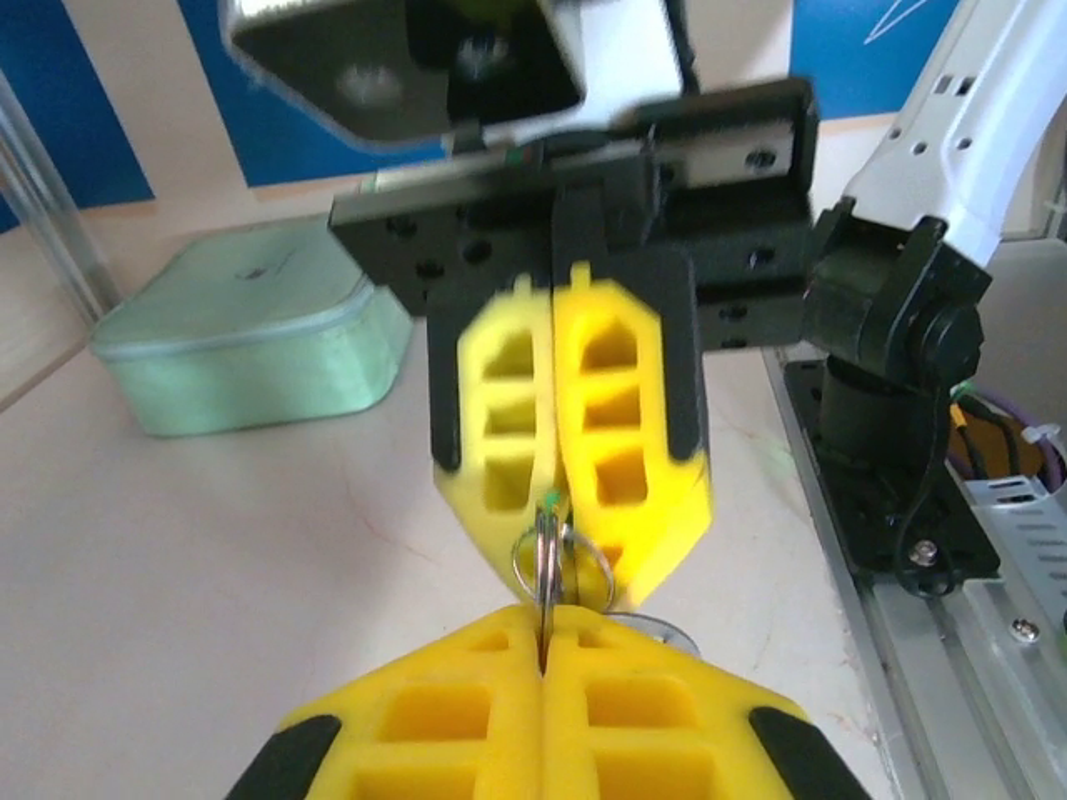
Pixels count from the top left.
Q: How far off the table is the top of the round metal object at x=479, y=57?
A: 27.8 centimeters
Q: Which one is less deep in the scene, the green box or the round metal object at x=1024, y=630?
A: the round metal object
